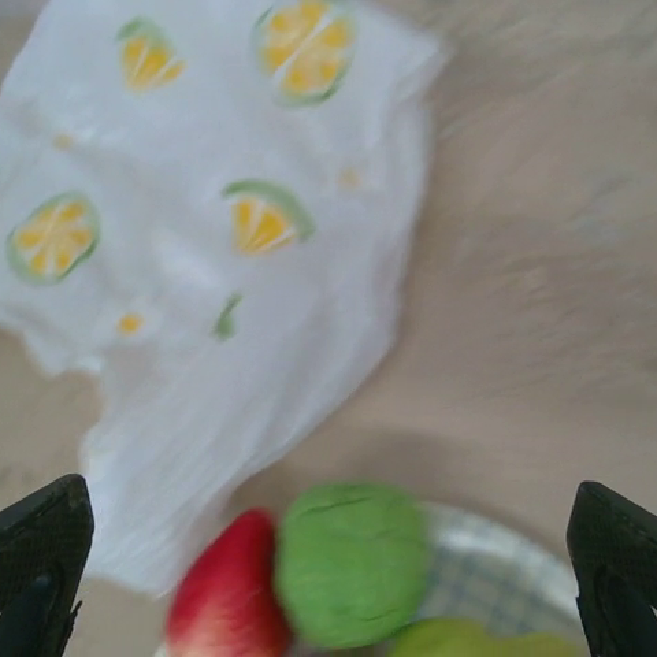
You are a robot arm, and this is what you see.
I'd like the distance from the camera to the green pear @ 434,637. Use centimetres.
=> Approximately 20.1 centimetres.
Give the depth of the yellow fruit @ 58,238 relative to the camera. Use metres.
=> Maybe 0.349 metres.
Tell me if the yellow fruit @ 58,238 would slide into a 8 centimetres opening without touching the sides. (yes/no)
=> yes
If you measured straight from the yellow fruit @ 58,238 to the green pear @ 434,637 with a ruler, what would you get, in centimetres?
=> I'd say 31.4 centimetres.
